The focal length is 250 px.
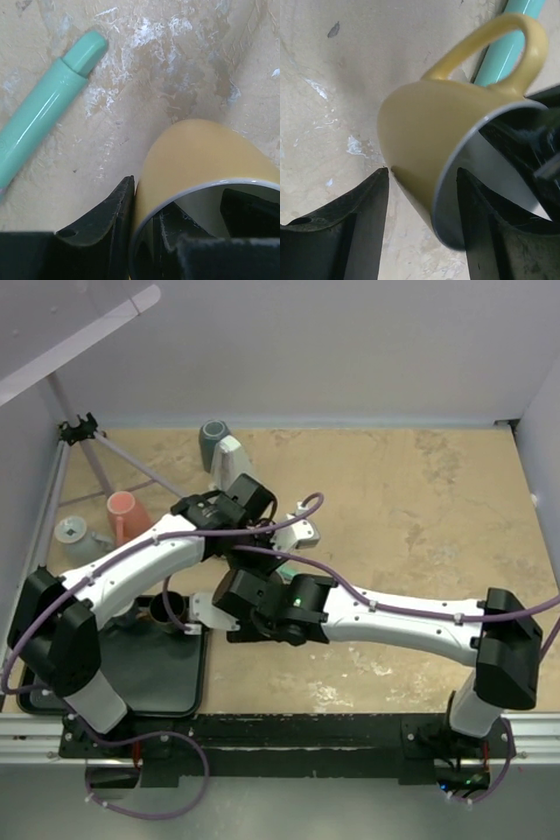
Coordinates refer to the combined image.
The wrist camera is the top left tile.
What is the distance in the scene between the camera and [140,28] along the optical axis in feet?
0.739

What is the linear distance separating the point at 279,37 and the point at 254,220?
0.197 m

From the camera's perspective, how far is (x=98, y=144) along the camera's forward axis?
0.261m

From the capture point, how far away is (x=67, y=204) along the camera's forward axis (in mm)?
283

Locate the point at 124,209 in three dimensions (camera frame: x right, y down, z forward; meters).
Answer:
(-0.006, 0.027, 0.096)

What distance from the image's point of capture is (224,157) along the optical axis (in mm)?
104

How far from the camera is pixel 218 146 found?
0.115 metres

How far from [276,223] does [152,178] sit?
0.054 m

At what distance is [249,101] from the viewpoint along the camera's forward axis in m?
0.244

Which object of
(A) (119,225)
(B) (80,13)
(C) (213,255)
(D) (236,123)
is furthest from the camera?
(D) (236,123)

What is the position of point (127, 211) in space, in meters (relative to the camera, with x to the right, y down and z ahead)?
(-0.005, 0.029, 0.103)

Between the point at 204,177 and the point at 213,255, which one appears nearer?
the point at 213,255

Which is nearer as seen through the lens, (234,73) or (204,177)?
(204,177)

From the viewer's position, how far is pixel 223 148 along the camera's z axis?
0.374 feet

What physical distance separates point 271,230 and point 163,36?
0.188 m

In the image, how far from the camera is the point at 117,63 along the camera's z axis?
235mm

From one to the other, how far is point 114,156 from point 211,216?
0.137 metres
